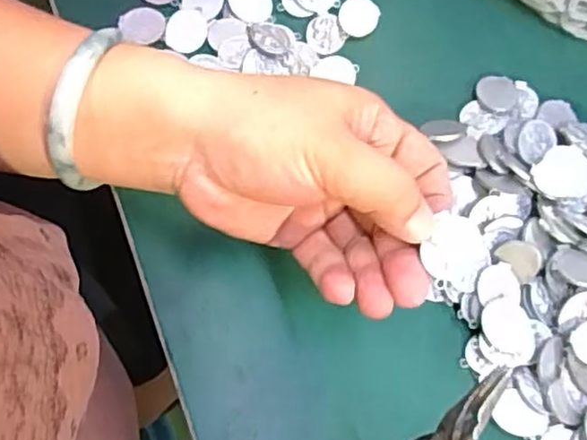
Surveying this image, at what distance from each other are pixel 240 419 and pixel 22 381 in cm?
13.4

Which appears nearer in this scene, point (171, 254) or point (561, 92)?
point (171, 254)

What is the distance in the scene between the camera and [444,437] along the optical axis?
22.9cm

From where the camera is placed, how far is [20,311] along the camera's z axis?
7.25 inches

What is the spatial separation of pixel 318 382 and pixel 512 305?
99 millimetres

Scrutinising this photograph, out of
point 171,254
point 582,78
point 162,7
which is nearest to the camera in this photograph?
point 171,254

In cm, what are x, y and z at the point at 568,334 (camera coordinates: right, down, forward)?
(12.7, 5.4, 31.5)

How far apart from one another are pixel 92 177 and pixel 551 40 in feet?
0.891

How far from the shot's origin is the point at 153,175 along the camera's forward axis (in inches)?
9.99

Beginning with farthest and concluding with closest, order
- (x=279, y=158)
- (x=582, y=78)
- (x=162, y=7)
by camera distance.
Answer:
(x=582, y=78)
(x=162, y=7)
(x=279, y=158)

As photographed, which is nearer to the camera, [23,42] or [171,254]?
[23,42]

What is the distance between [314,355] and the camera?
0.309 metres

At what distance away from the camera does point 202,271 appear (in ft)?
1.026

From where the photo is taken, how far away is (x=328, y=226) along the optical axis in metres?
0.274

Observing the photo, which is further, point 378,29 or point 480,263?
point 378,29

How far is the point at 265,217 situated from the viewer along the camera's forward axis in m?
0.264

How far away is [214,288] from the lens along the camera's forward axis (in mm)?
311

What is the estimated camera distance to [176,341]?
0.297 meters

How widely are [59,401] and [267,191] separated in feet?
0.343

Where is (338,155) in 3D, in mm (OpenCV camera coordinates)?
(15, -23, 230)

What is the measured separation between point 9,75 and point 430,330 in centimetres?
22.5

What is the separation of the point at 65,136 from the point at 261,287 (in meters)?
0.124

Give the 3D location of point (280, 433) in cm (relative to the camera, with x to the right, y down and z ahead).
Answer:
(-0.6, 9.9, 29.2)
